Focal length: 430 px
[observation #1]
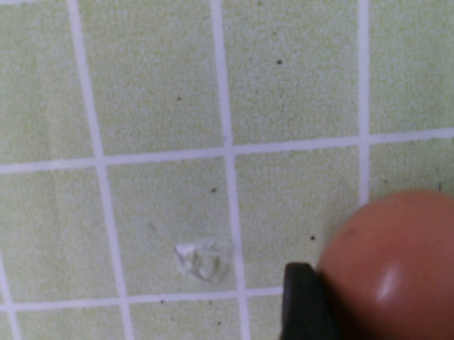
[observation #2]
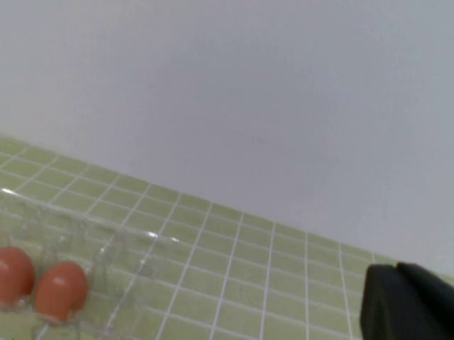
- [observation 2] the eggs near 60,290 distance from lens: 37.2 cm.
